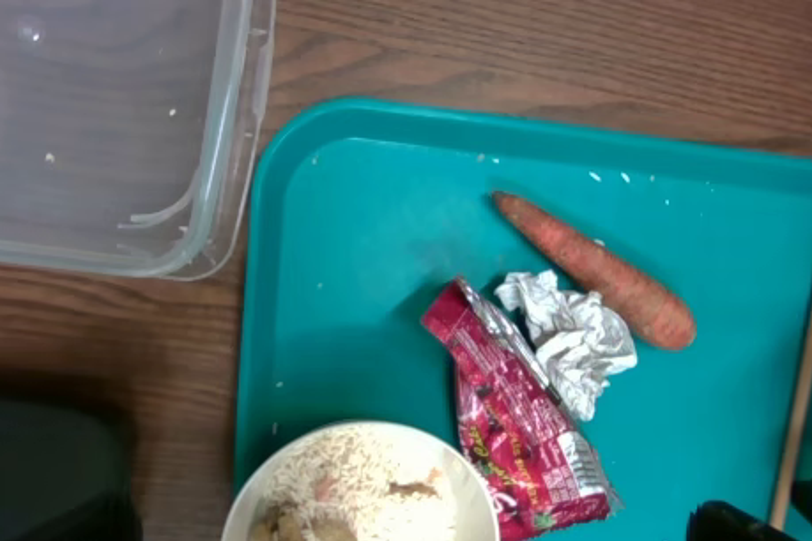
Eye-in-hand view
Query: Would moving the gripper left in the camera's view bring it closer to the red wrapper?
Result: no
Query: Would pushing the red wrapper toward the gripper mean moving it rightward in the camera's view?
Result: no
